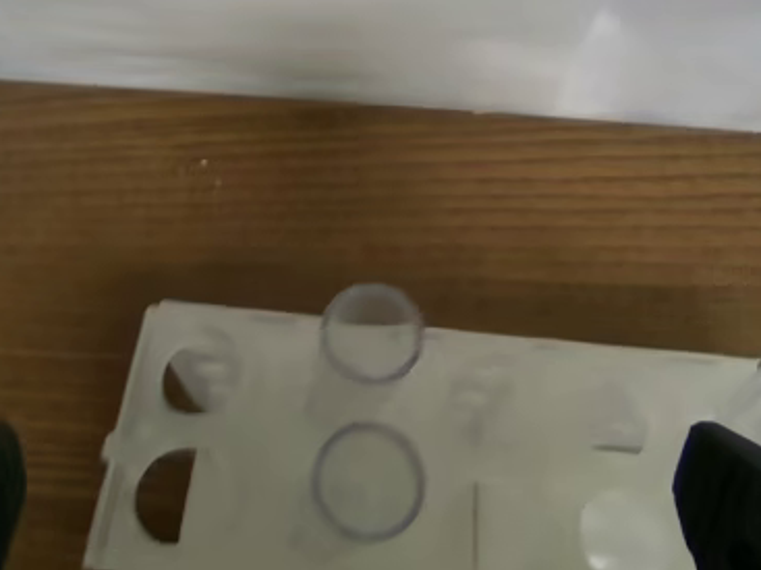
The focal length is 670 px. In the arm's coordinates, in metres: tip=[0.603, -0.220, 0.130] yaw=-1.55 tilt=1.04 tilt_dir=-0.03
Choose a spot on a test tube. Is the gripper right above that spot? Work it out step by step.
Test tube: pixel (351, 392)
Going straight down, the gripper lands at: (339, 513)
Gap right in the picture ≈ 0.001 m
Gap up in the picture ≈ 0.023 m
Picture right, in the arm's axes = (cos(yaw), sin(yaw)) = (cos(-1.55), sin(-1.55)) = (0.021, -1.000)
Picture up, in the arm's axes = (-sin(yaw), cos(yaw)) = (1.000, 0.021)
Move = gap right × picture right + gap up × picture up = 0.001 × (0.021, -1.000) + 0.023 × (1.000, 0.021) = (0.023, -0.001) m
Goal = tip + move = (0.603, -0.220) + (0.023, -0.001) = (0.626, -0.221) m
Distance to move = √(0.023² + (-0.001)²) = 0.023 m
Lined up (within 0.02 m)? 0.023 ≥ 0.02, so no
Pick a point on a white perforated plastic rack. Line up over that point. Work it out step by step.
White perforated plastic rack: pixel (517, 444)
Going straight down, the gripper lands at: (339, 513)
Gap right in the picture ≈ 0.036 m
Gap up in the picture ≈ 0.014 m
Picture right, in the arm's axes = (cos(yaw), sin(yaw)) = (cos(-1.55), sin(-1.55)) = (0.021, -1.000)
Picture up, in the arm's axes = (-sin(yaw), cos(yaw)) = (1.000, 0.021)
Move = gap right × picture right + gap up × picture up = 0.036 × (0.021, -1.000) + 0.014 × (1.000, 0.021) = (0.015, -0.036) m
Goal = tip + move = (0.603, -0.220) + (0.015, -0.036) = (0.618, -0.256) m
Distance to move = √(0.015² + (-0.036)²) = 0.039 m
Lined up before the move (within 0.02 m)? 0.039 ≥ 0.02, so no
